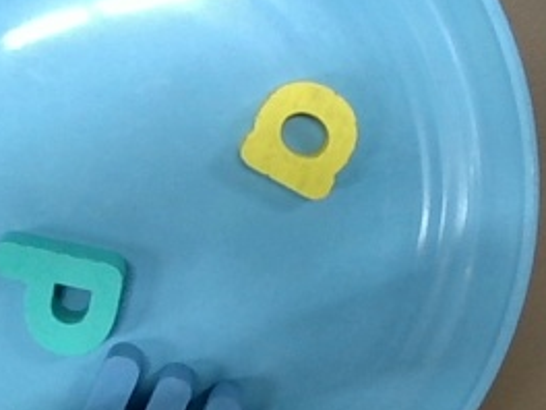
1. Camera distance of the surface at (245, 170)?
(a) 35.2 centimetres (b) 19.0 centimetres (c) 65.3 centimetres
b
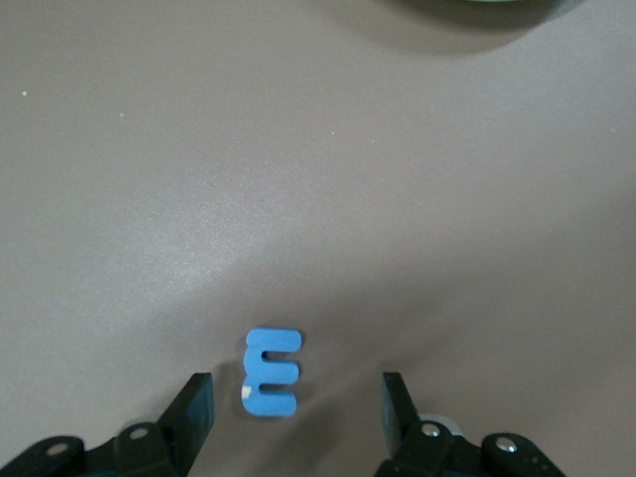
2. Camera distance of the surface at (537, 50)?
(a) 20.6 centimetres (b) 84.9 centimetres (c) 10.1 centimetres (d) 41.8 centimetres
a
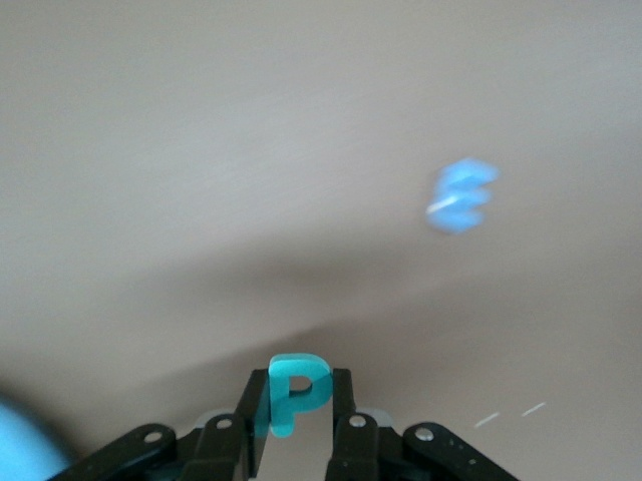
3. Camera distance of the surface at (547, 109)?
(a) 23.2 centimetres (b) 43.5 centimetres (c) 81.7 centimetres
a
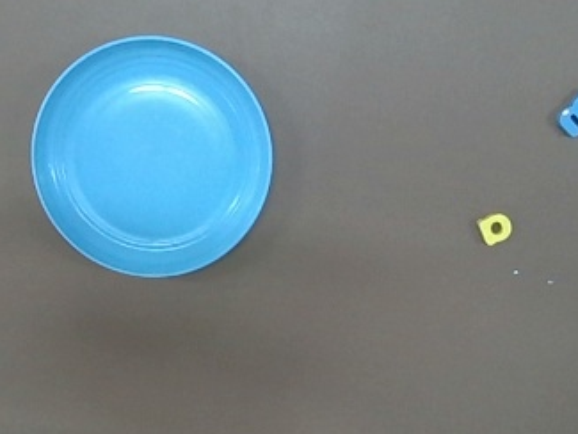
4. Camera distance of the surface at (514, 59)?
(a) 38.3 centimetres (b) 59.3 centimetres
b
